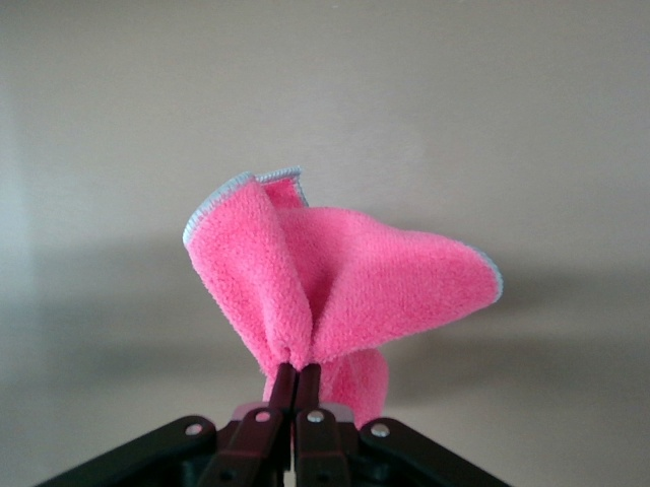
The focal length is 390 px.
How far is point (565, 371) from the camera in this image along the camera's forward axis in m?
0.322

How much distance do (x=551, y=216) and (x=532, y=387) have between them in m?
0.144

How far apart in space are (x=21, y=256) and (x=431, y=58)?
0.498m

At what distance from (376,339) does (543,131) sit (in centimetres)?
25.8

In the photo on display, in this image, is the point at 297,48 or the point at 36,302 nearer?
the point at 297,48

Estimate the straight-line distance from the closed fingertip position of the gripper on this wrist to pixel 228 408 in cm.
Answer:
27.9

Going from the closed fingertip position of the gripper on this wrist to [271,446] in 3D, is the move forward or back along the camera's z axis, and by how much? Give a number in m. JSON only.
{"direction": "back", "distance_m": 0.060}

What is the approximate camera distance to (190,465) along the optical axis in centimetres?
10.4

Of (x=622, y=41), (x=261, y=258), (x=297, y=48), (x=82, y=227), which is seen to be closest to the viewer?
(x=261, y=258)

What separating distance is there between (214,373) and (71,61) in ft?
1.219

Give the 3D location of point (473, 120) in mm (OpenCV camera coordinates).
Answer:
(122, -104, 327)

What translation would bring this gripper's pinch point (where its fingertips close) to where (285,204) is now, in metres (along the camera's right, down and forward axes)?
(-0.010, -0.080, 0.029)

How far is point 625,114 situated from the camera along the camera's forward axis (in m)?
0.299

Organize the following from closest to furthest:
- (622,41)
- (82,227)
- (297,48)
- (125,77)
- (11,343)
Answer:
1. (622,41)
2. (297,48)
3. (125,77)
4. (82,227)
5. (11,343)

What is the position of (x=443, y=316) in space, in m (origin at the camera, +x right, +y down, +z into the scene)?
(0.046, 0.028, 0.156)

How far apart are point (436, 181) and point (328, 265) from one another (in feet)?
0.667

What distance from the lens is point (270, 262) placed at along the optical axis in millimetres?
149

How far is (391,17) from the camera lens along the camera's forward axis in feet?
1.108

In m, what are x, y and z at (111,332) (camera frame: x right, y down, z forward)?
(-0.241, 0.097, 0.435)

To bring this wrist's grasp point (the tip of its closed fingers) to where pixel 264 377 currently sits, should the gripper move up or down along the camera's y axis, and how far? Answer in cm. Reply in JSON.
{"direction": "down", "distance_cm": 7.4}

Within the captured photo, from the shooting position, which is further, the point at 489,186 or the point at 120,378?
the point at 120,378

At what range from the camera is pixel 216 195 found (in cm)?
15.1

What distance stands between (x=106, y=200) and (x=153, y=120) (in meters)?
0.104

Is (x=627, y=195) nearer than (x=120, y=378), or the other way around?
(x=627, y=195)

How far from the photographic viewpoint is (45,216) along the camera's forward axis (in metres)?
0.447

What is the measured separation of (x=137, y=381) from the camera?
431 mm

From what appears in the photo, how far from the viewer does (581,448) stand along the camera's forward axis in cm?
32.3
